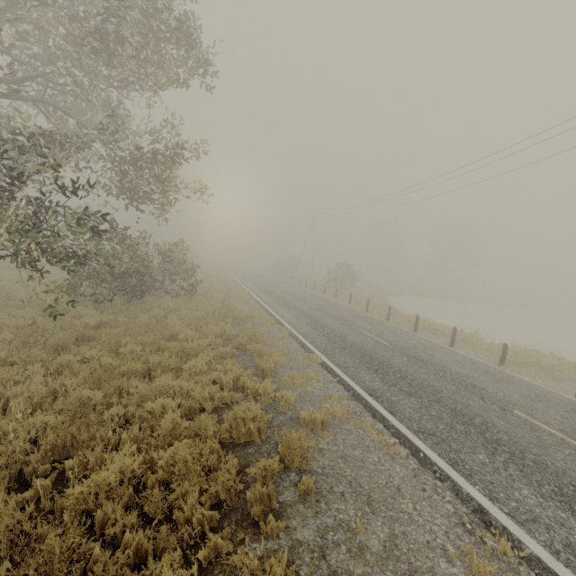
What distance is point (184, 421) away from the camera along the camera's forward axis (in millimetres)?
5391

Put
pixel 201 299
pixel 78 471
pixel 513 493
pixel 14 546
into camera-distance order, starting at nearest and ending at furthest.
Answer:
1. pixel 14 546
2. pixel 78 471
3. pixel 513 493
4. pixel 201 299

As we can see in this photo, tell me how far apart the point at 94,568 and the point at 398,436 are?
17.6 feet

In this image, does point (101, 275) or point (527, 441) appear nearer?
point (527, 441)

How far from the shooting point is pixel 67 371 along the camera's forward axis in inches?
276

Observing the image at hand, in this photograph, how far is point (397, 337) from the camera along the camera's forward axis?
554 inches

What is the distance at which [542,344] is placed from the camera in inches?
790

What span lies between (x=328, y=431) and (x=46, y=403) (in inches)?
216

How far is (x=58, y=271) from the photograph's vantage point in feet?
69.6

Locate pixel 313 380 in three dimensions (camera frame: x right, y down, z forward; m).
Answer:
(0.76, 2.72, 8.49)

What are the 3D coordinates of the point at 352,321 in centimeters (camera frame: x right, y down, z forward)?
(364, 191, 1628)

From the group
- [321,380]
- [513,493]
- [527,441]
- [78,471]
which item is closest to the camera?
[78,471]

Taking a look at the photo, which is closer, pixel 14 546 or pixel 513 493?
pixel 14 546

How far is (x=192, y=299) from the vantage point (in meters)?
17.8

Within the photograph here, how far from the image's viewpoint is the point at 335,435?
19.7 ft

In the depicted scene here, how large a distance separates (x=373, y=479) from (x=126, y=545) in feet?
12.1

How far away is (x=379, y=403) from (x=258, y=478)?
407 cm

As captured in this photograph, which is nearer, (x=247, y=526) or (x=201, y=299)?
(x=247, y=526)

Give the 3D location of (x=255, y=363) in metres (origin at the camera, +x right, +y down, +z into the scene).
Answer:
(-1.05, 2.40, 9.19)

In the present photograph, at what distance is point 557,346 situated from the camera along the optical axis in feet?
65.3

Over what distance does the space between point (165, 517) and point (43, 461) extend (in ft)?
7.34

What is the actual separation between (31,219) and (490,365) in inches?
673

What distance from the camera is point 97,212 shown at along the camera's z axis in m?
7.15
